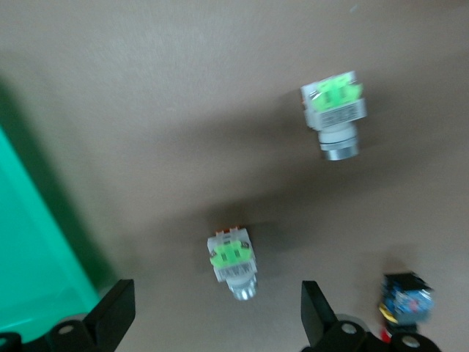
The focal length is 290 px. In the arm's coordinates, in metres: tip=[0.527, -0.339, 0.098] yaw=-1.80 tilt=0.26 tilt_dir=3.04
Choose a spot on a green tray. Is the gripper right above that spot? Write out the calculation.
Green tray: at (29, 257)
Going straight down, the gripper lands at: (221, 209)
Offset right in the image ≈ -0.180 m
Offset up in the image ≈ -0.039 m
Image right, in the arm's axes = (cos(yaw), sin(yaw)) = (cos(-1.80), sin(-1.80)) = (-0.227, -0.974)
Image up, in the arm's axes = (-sin(yaw), cos(yaw)) = (0.974, -0.227)
Move = offset right × image right + offset up × image up = -0.180 × (-0.227, -0.974) + (-0.039) × (0.974, -0.227) = (0.003, 0.184) m
Goal = tip + move = (0.527, -0.339) + (0.003, 0.184) = (0.530, -0.155) m
Length of the move = √(0.003² + 0.184²) = 0.184 m
Lined up (within 0.02 m)? 0.184 ≥ 0.02, so no
